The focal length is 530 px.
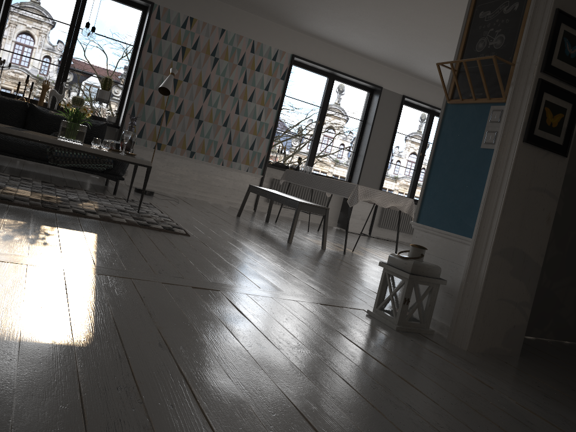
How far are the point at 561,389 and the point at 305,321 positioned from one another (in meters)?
1.29

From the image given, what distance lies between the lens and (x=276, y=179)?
8.90m

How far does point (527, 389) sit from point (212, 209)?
527cm

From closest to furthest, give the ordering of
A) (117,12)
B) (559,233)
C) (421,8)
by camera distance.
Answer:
(559,233)
(421,8)
(117,12)

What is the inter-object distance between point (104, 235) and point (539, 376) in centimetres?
274

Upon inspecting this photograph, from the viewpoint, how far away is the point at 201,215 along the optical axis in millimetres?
6207

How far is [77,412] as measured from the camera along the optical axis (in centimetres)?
134

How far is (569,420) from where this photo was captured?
2.19m

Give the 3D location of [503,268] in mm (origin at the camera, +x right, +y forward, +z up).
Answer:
(1191, 2934, -290)

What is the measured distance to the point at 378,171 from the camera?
31.1 feet

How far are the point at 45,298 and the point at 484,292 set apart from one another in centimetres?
217

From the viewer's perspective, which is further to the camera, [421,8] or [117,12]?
[117,12]

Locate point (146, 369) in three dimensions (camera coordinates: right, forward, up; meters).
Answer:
(-0.44, 1.68, -0.47)

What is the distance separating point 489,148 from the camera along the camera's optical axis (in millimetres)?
3034

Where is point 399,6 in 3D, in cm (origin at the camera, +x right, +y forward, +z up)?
(134, 619, 252)

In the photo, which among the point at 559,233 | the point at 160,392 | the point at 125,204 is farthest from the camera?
the point at 125,204

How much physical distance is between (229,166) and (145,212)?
11.0 feet

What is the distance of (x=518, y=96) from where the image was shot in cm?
287

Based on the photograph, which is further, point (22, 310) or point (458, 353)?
point (458, 353)

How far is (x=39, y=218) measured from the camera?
11.8 ft

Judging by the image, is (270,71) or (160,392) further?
(270,71)

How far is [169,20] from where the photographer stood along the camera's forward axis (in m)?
7.51

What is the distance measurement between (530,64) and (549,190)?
72cm
